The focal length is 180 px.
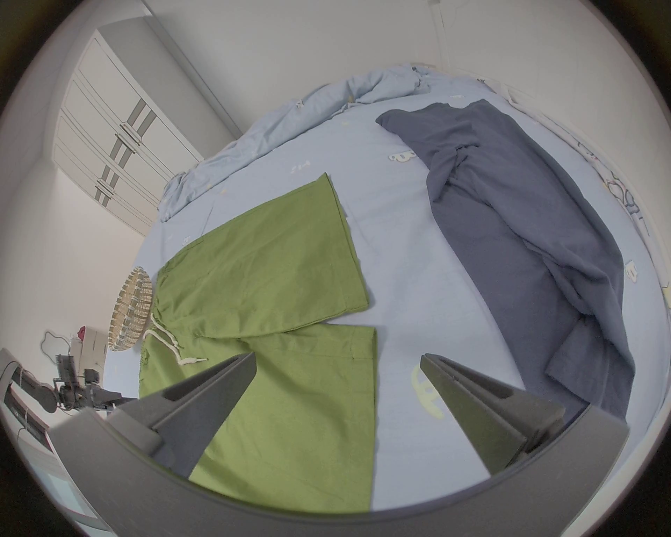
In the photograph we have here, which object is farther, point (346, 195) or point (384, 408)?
point (346, 195)

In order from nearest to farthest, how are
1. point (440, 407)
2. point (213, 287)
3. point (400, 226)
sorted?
point (440, 407) → point (400, 226) → point (213, 287)

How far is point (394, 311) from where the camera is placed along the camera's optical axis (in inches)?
6.79

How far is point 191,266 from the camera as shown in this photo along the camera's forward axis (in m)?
0.327

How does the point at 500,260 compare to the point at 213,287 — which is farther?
the point at 213,287

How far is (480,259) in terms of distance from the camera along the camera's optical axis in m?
0.156

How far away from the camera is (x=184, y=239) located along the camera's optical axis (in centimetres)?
46.3

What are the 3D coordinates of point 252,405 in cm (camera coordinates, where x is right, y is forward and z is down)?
(-9.5, 16.4, 15.5)

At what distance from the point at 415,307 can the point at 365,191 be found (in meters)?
0.190

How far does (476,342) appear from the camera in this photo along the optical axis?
131mm

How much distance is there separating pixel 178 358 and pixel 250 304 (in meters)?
0.185

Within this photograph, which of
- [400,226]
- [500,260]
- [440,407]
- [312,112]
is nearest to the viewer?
[440,407]

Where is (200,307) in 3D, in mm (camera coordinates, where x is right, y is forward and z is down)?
(-207, 235, 59)

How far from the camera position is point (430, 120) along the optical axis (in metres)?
0.272

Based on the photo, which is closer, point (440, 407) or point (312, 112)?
point (440, 407)

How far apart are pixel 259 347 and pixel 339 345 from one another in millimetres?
100

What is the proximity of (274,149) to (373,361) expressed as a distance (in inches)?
25.30

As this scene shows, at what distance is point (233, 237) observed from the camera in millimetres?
323

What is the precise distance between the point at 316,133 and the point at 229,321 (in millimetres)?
541

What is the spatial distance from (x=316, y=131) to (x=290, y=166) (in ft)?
0.617

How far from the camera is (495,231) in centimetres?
15.8

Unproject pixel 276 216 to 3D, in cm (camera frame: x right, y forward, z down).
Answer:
(-10.5, 30.6, -9.2)

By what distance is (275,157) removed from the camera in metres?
0.467
